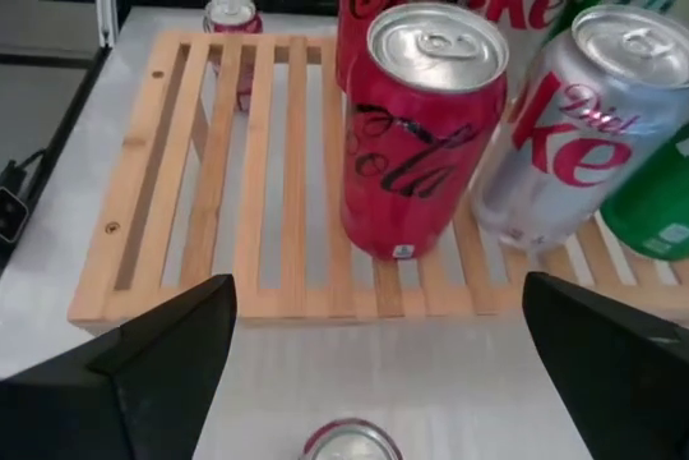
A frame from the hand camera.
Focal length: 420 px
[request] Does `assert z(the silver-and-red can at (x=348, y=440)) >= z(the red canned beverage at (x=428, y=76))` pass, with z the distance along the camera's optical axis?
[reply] Yes.
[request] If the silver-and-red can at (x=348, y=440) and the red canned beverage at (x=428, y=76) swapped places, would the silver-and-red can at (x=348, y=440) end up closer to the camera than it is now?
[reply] Yes.
